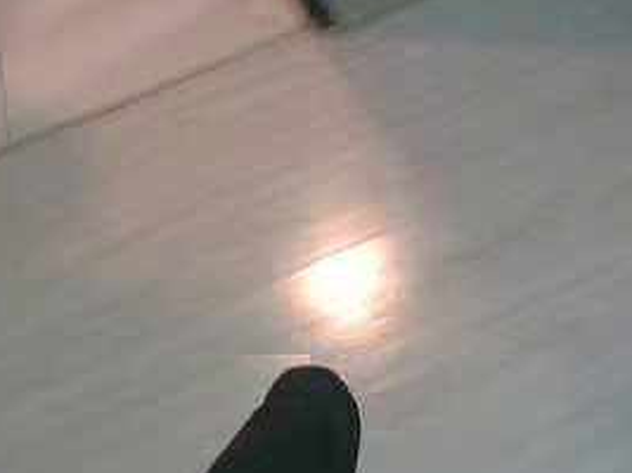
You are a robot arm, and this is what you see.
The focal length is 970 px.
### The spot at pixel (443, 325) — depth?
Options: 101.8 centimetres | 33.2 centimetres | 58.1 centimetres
101.8 centimetres

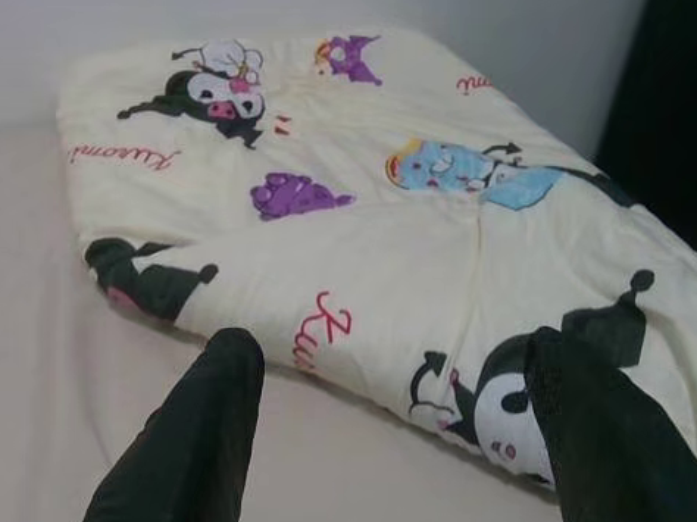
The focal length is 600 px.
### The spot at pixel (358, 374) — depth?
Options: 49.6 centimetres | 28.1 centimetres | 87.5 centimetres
49.6 centimetres

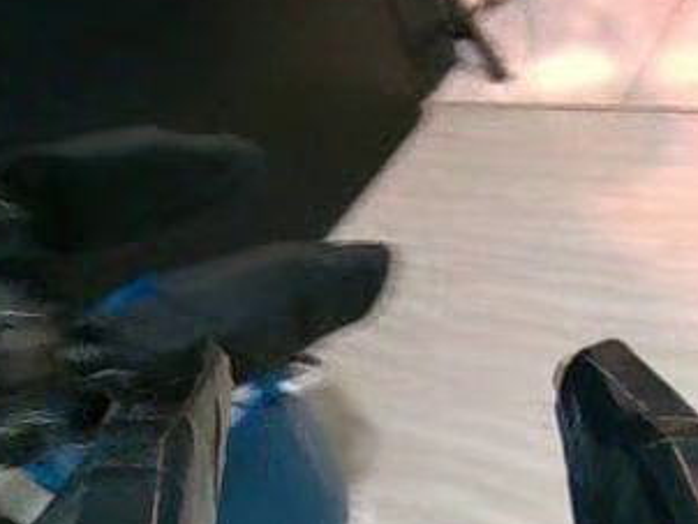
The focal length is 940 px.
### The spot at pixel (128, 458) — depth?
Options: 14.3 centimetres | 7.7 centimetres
7.7 centimetres

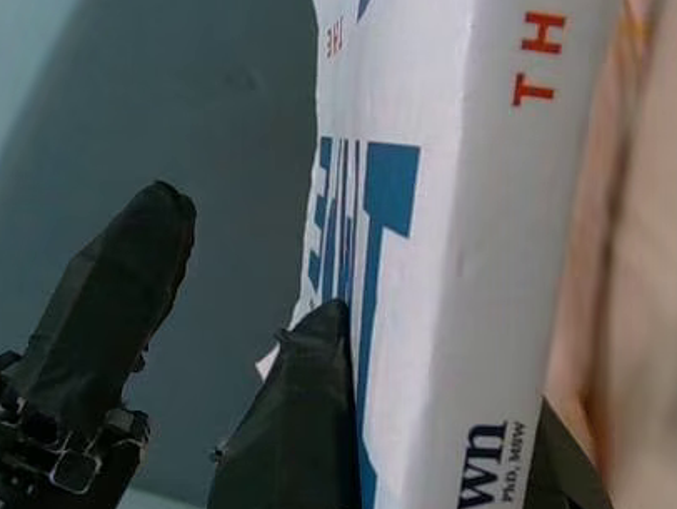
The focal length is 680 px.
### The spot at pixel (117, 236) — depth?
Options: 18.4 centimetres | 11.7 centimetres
18.4 centimetres

